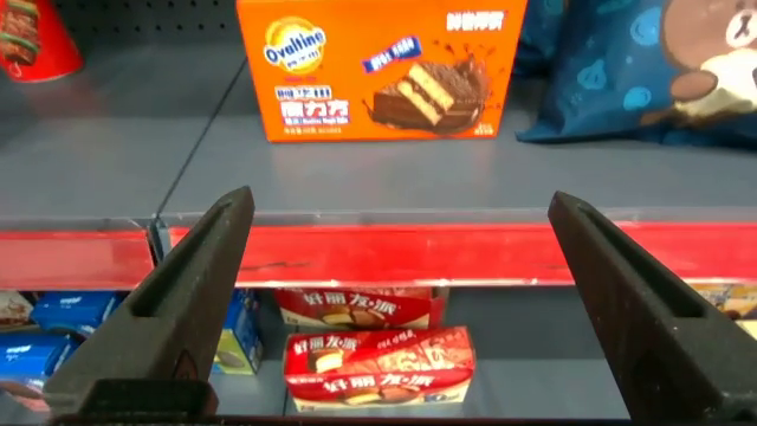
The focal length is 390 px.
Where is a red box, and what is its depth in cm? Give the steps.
Pixel: (387, 367)
Edge pixels: (284, 372), (474, 363)
Size in pixels = sqrt((474 - 284)**2 + (372 - 363)**2) = 190 px
Real size ~ 24.2 cm
Depth = focal length * real size / size in pixels = 390 * 24.2 / 190 = 49.7 cm
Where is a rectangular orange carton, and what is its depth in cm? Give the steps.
Pixel: (376, 69)
Edge pixels: (252, 71), (510, 71)
Size in pixels = 510 - 252 = 258 px
Real size ~ 17.6 cm
Depth = focal length * real size / size in pixels = 390 * 17.6 / 258 = 26.6 cm
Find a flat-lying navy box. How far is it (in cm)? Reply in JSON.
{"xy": [36, 353], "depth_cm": 48.1}
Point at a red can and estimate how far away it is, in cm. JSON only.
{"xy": [40, 57], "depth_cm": 36.9}
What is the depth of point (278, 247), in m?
0.243
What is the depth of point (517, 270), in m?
0.245
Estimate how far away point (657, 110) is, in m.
0.250
